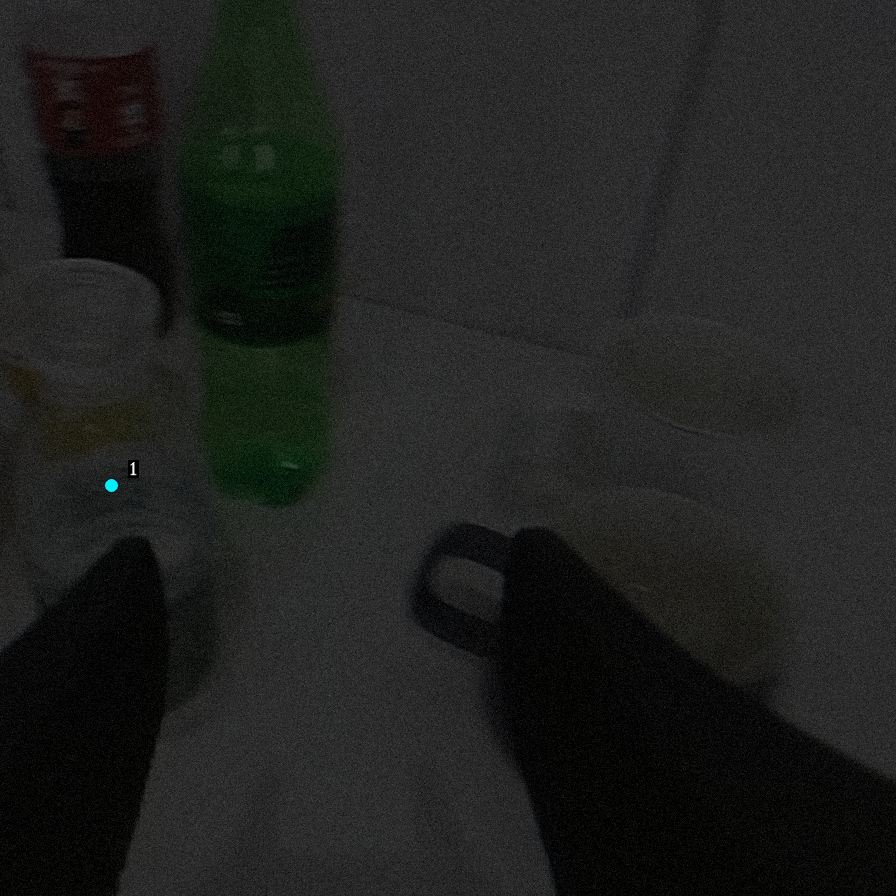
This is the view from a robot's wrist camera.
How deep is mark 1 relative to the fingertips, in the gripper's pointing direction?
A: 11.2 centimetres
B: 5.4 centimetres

A

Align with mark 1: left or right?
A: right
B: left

B

